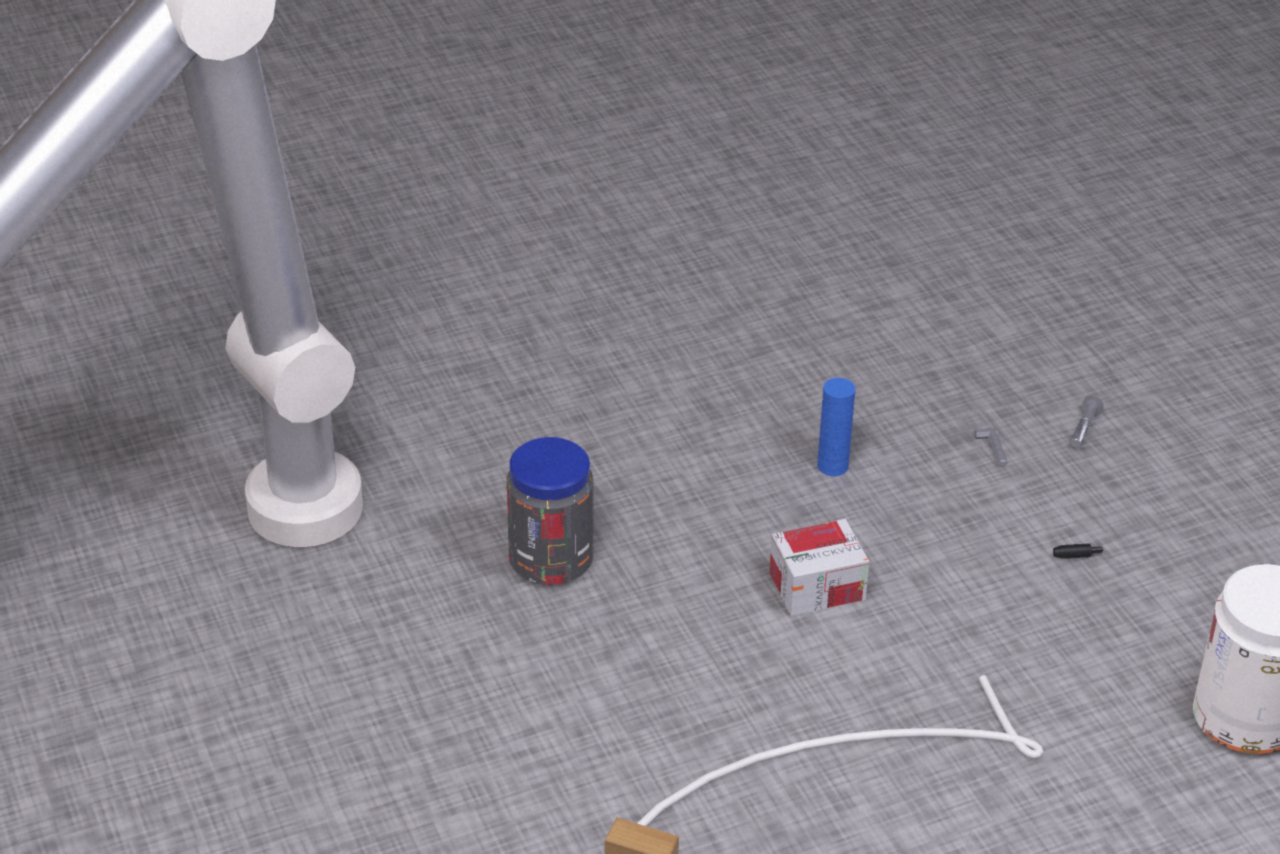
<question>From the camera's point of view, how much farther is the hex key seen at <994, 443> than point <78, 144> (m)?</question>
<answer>0.46</answer>
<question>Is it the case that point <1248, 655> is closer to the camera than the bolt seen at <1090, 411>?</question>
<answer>yep</answer>
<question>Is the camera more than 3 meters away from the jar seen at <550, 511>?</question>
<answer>nope</answer>
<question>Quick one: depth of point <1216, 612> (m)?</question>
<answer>1.87</answer>
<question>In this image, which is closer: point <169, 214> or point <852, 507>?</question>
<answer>point <852, 507></answer>
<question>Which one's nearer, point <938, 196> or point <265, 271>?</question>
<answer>point <265, 271></answer>
